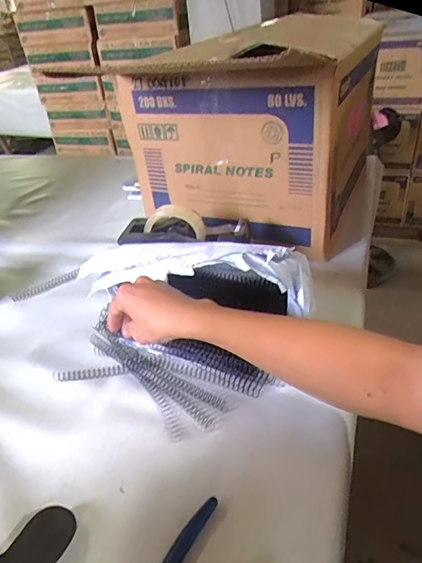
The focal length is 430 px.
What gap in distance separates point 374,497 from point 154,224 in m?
1.018

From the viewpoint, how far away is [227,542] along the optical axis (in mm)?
359

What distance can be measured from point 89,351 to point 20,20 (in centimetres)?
189.5

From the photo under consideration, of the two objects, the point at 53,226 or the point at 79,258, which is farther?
the point at 53,226

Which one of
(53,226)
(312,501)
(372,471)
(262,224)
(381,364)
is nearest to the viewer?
(381,364)

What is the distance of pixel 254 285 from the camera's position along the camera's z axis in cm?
57.3

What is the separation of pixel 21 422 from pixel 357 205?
0.729 metres

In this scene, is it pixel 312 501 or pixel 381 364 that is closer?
pixel 381 364

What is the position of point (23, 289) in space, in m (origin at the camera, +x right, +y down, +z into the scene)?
(-0.318, 0.013, 0.725)

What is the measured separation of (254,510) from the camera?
1.257 feet

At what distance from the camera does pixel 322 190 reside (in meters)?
0.612

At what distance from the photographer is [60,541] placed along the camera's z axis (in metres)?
0.370

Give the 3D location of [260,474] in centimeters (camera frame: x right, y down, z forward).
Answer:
(4.8, 18.4, 40.9)

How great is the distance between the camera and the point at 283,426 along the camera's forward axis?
1.462 ft

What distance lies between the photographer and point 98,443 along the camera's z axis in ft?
1.498

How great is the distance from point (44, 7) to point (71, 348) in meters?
1.775

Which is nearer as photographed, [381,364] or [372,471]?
[381,364]

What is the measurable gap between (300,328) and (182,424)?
175 mm

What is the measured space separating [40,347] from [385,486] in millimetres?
1032

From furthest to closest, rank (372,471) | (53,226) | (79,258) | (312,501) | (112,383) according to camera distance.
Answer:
(372,471) → (53,226) → (79,258) → (112,383) → (312,501)

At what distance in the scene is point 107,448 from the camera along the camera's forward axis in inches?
17.71

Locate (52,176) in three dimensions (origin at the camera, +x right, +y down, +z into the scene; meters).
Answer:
(-0.524, -0.349, 1.415)

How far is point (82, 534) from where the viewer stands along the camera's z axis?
1.237 feet
